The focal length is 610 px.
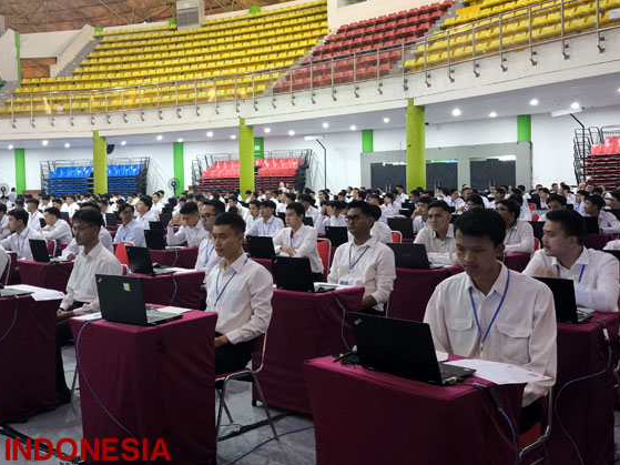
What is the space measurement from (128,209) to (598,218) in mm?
6881

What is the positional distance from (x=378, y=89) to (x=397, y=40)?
4056 mm

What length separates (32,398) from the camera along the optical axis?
4430 mm

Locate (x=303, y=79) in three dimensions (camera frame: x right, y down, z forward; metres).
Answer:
(-0.20, -4.54, 17.93)

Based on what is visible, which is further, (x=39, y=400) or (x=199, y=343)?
(x=39, y=400)

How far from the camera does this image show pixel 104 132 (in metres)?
21.5

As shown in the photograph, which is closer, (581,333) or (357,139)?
(581,333)

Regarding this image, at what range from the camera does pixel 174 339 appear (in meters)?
3.29

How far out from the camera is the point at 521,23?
13000 mm

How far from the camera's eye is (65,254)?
25.5 ft

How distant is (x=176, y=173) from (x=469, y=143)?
12.6 m

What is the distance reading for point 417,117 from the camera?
15760mm

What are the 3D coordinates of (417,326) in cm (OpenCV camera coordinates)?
(37, 33, 215)

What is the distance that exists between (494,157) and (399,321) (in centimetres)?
1979

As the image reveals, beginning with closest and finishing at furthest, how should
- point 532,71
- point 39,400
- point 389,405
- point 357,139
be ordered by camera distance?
point 389,405
point 39,400
point 532,71
point 357,139

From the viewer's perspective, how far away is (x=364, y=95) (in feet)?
54.5

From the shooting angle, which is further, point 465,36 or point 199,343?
point 465,36

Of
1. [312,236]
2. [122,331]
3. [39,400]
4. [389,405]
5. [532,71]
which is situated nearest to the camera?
[389,405]

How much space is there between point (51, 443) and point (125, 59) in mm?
24759

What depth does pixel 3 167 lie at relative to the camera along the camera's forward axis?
2746cm

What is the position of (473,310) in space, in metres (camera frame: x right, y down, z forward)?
(0.76, 0.36, 2.89)

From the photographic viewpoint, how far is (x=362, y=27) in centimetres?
2182

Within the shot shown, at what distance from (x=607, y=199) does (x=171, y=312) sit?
1148 centimetres
